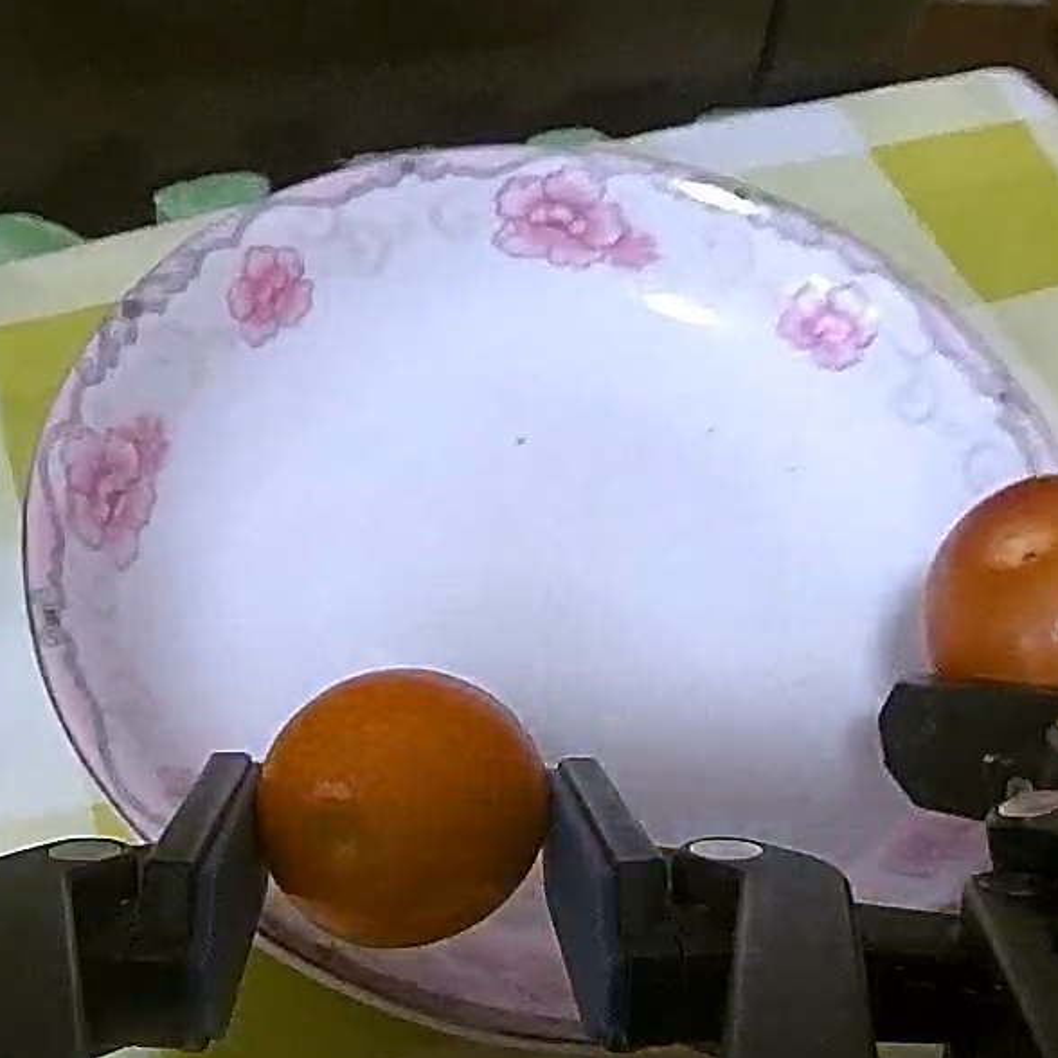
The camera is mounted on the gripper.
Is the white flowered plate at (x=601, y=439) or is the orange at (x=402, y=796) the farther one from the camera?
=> The more distant is the white flowered plate.
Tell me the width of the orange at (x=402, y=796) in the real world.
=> Around 3.2 centimeters, I'd say.
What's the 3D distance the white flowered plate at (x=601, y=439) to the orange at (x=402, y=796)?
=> approx 13.6 centimeters
